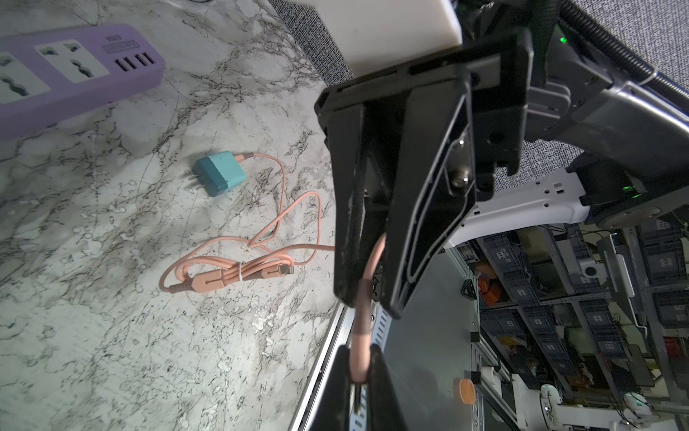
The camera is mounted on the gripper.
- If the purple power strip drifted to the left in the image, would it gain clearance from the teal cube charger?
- Yes
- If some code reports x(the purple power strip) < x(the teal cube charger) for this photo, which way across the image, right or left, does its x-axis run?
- Right
